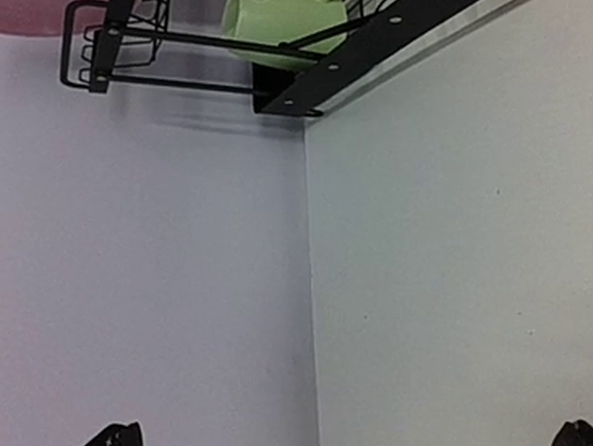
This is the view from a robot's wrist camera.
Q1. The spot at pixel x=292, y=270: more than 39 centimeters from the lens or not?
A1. Yes

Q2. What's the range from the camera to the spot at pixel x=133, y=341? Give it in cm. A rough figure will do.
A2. 57

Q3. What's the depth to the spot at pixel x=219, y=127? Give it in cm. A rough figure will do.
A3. 64

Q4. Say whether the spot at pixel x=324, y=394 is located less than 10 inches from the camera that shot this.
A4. No

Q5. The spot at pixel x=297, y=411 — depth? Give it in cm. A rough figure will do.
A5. 64

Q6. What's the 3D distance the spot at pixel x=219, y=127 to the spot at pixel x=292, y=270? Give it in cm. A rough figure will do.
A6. 19

